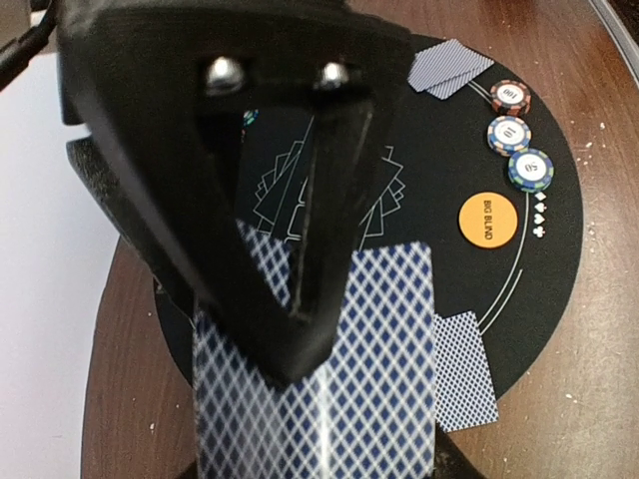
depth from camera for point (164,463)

29.5cm

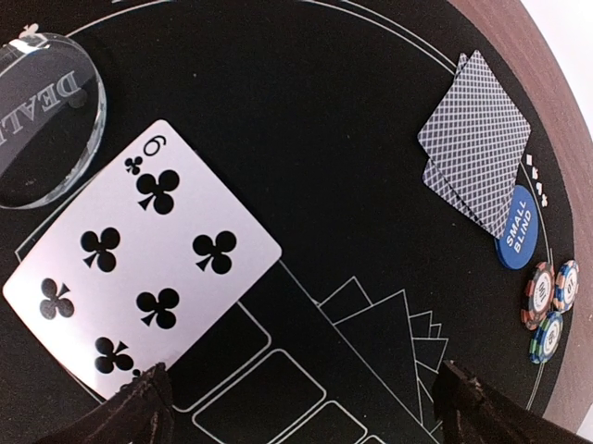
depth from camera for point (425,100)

13.0cm

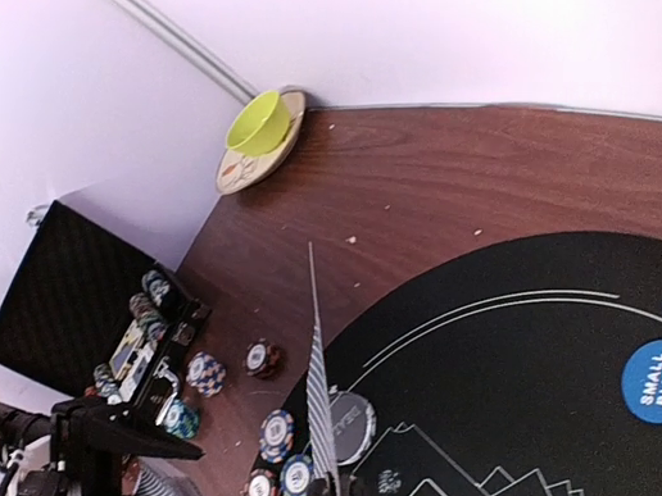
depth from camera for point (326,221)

48.3cm

